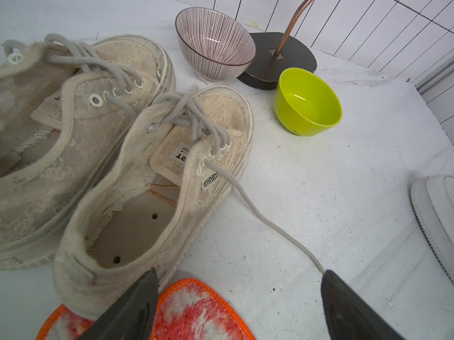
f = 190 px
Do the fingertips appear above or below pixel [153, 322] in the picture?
above
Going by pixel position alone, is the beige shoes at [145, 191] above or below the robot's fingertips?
above
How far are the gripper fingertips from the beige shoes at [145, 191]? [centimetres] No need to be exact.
11 centimeters
